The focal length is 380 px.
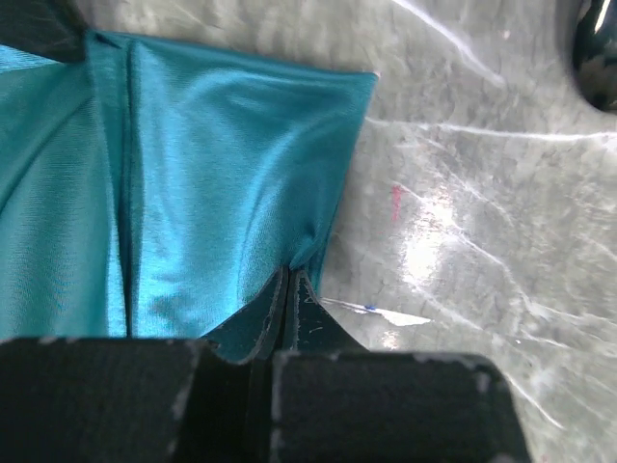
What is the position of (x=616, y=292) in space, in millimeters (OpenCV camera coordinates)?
(123, 23, 149)

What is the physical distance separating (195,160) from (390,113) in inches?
3.03

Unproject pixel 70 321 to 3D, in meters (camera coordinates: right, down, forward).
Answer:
(-0.103, 0.038, 0.162)

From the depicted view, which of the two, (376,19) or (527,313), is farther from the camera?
(527,313)

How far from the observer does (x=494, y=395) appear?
31mm

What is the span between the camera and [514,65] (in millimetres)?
129

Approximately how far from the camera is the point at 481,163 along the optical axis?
0.140m

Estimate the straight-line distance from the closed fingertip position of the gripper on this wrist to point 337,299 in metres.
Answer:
0.026

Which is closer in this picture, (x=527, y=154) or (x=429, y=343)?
(x=527, y=154)

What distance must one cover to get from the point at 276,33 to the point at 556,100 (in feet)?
0.335

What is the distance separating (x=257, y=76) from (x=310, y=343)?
3.98 inches

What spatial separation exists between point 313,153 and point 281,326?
0.076 metres

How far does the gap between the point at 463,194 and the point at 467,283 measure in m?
0.037

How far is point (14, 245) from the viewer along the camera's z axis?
0.494ft

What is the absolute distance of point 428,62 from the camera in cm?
13.2

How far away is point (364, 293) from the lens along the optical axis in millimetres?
161

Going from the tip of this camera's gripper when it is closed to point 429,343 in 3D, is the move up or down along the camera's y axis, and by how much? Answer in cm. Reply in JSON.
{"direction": "down", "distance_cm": 3.1}

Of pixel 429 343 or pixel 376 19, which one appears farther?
pixel 429 343

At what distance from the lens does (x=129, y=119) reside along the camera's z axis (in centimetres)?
14.5

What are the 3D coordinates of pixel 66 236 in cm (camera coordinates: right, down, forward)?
(-9.9, 0.1, 15.4)

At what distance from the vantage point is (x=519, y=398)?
6.62 inches

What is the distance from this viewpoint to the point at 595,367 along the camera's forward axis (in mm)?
159

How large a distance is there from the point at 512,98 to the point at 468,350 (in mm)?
103

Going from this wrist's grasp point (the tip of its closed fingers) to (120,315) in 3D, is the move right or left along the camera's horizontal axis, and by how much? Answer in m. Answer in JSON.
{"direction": "left", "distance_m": 0.075}

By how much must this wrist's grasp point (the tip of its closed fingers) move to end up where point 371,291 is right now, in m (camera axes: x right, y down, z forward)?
(0.033, 0.007, 0.011)
